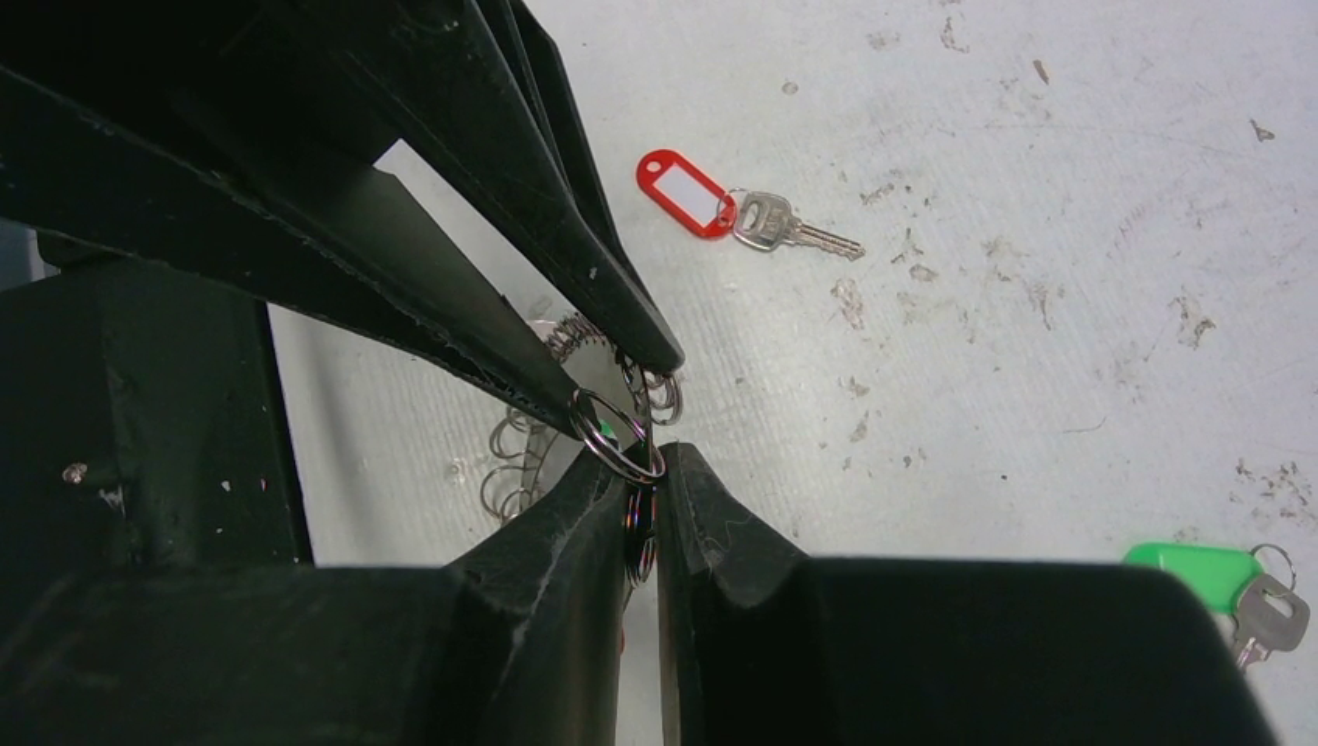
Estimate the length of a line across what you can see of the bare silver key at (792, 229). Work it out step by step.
Physical span ≈ 5.2 cm
Endpoints: (738, 214), (861, 248)
Span in pixels = √((861 − 738)² + (248 − 214)²) = 128 px
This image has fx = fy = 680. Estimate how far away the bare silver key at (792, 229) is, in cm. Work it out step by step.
Depth = focal length × physical span / span in pixels = 680 × 5.2 / 128 = 27.6 cm
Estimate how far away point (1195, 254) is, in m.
0.269
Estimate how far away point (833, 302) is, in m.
0.269
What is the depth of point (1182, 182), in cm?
27.7
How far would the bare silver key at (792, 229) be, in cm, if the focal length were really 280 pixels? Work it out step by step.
Depth = focal length × physical span / span in pixels = 280 × 5.2 / 128 = 11.4 cm
